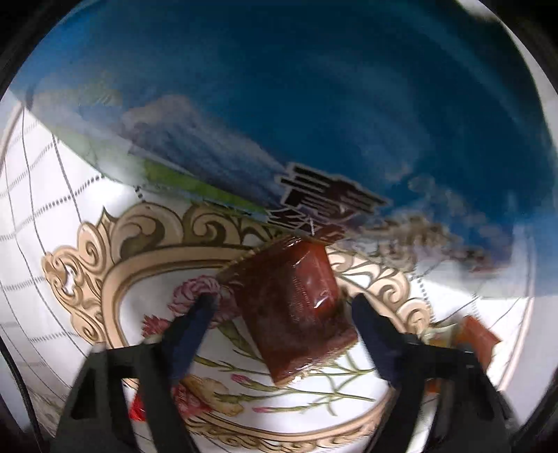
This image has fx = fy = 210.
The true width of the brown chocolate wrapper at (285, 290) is 7cm.
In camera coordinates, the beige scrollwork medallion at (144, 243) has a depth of 12cm.
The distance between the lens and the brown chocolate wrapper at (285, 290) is 13cm.
